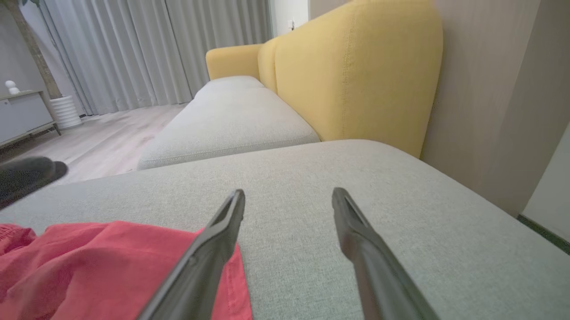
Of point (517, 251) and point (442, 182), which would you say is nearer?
point (517, 251)

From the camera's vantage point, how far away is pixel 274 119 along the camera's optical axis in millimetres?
741

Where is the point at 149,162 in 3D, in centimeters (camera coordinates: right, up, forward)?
(-37.4, 4.4, 60.0)

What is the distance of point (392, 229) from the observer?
0.244 meters

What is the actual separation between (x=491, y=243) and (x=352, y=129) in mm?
449

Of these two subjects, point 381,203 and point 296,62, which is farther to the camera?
point 296,62

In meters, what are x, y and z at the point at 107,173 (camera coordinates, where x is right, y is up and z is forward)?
(-1.106, 0.031, 1.341)

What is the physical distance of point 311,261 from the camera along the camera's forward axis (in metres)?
0.215

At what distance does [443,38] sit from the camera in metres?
0.550

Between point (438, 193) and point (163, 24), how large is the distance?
382.9 cm

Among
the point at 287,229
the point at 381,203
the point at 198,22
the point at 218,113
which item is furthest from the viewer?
the point at 198,22

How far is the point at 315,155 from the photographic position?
0.423m

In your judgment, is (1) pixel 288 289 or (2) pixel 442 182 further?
(2) pixel 442 182

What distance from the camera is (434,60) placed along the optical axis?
21.87 inches

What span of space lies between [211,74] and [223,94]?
61.79 inches

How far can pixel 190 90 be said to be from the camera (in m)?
3.360

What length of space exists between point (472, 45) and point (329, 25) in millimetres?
347

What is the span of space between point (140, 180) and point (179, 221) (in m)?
0.174

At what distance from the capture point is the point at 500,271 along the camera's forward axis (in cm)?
19.6

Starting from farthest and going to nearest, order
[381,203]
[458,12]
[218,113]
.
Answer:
1. [218,113]
2. [458,12]
3. [381,203]

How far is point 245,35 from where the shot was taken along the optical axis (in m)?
3.181

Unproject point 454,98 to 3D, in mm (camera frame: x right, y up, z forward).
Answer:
(446, 209, 565)

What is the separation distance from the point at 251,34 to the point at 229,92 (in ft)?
7.908
